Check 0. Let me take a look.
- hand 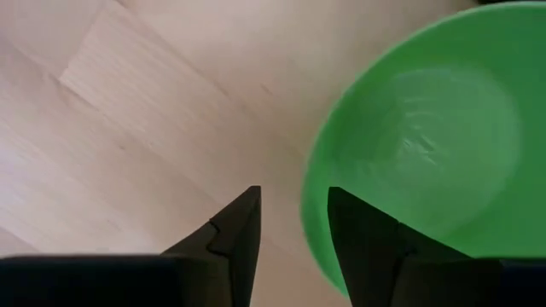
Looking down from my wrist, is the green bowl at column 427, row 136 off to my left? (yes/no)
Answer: No
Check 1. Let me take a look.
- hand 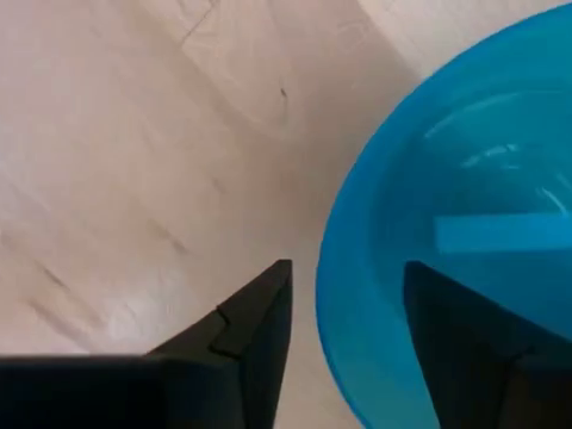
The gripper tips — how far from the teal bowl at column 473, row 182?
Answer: 4.9 centimeters away.
